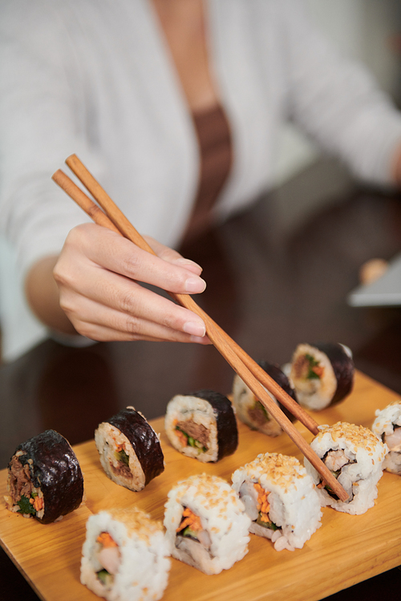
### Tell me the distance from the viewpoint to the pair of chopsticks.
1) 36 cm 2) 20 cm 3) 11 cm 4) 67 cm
1)

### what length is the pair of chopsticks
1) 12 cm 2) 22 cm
2)

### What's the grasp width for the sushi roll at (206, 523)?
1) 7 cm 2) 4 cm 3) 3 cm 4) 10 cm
2)

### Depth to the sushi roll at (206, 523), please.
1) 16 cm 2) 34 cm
2)

